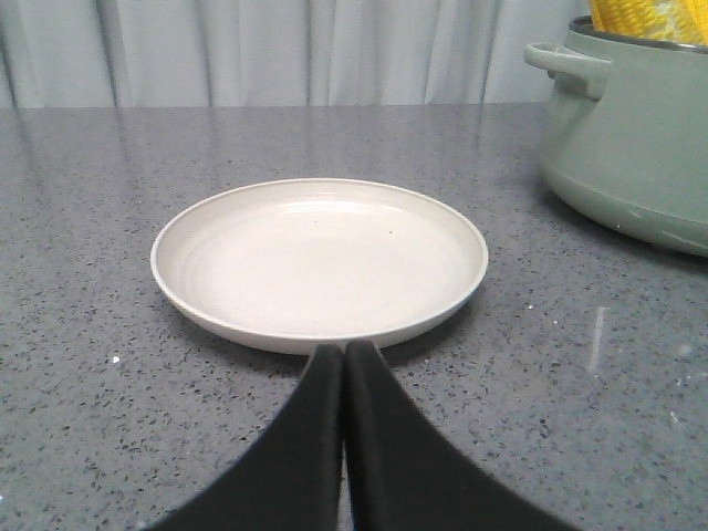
<question>distance gripper fingertips→the corn located at (679,21)?
[a] 14 inches
[b] 8 inches</question>
<answer>a</answer>
<question>Is the pot located at (623,152) on the gripper's right or left side?
[a] right
[b] left</question>
<answer>a</answer>
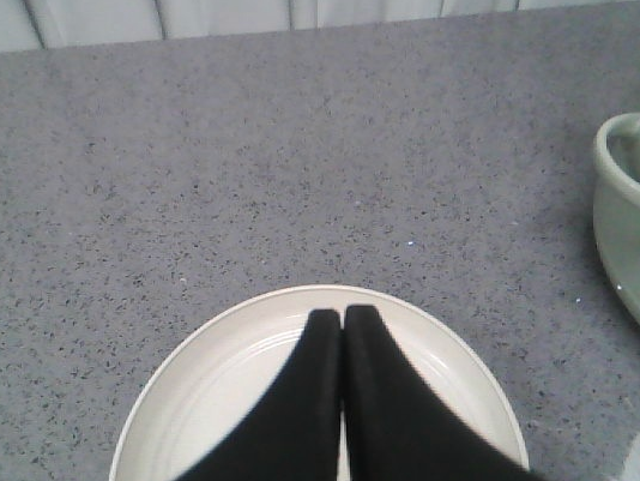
<question>distance gripper fingertips→the white plate located at (181,415)?
[a] 9 inches
[b] 16 inches
[c] 3 inches
[d] 5 inches</question>
<answer>a</answer>
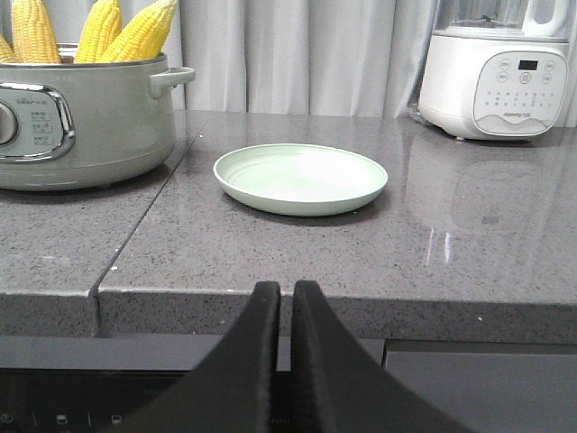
<question>distance gripper fingertips→the plate located at (295,179)?
[a] 36 inches
[b] 17 inches</question>
<answer>b</answer>
